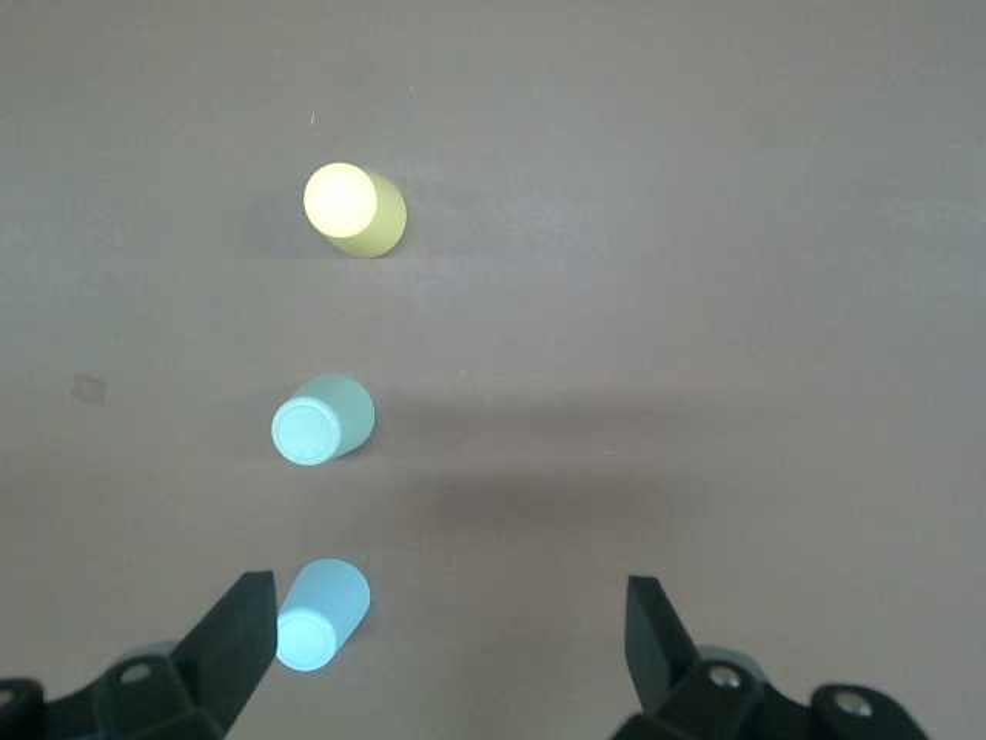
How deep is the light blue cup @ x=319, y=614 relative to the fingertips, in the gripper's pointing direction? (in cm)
31.2 cm
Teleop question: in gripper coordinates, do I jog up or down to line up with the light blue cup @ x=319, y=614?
down
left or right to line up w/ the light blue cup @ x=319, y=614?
left
